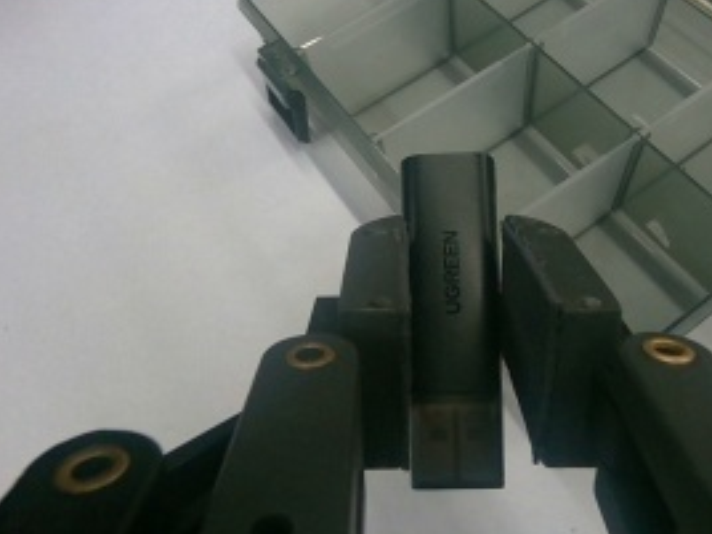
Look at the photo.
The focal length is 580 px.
Operator: Given the small black adapter at (452, 267) and pixel (288, 1), return the one closer to the camera.
[A] the small black adapter at (452, 267)
[B] pixel (288, 1)
Robot: A
Operator: Given pixel (585, 118) and pixel (609, 455), return the one closer to the camera.
[A] pixel (609, 455)
[B] pixel (585, 118)
Robot: A
Operator: Given pixel (280, 25) and pixel (577, 312), return the one closer to the camera.
[A] pixel (577, 312)
[B] pixel (280, 25)
Robot: A
Operator: Work out how far pixel (365, 195) is from the camera's viewpoint.
[A] 10.5 cm
[B] 22.1 cm
Robot: B
Operator: How far back from the lens is pixel (166, 394)?
[A] 4.7 cm
[B] 9.7 cm
[C] 2.3 cm
[D] 20.1 cm
Robot: D
Operator: How far is it from the small black adapter at (452, 267) over to pixel (288, 1)?
[A] 37.3 cm
[B] 16.6 cm
[C] 24.9 cm
[D] 11.0 cm
Robot: B
